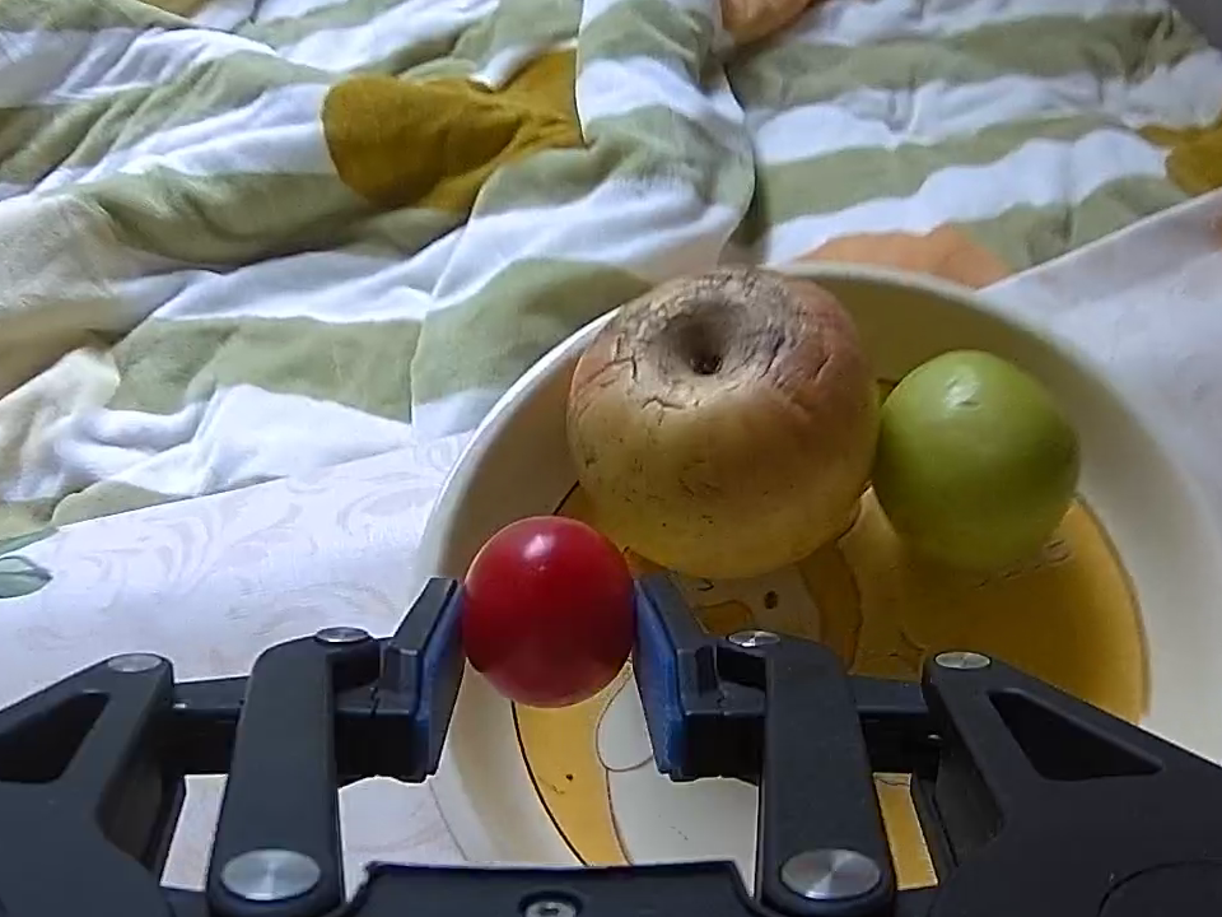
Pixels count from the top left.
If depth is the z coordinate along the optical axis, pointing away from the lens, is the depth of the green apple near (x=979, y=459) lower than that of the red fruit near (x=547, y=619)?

No.

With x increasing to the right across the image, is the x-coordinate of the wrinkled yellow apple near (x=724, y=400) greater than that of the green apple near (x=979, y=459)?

No.

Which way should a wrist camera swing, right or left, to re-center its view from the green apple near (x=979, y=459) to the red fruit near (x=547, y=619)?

Left.

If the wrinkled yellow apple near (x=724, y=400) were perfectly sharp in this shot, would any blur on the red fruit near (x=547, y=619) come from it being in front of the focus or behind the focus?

In front of the focus.

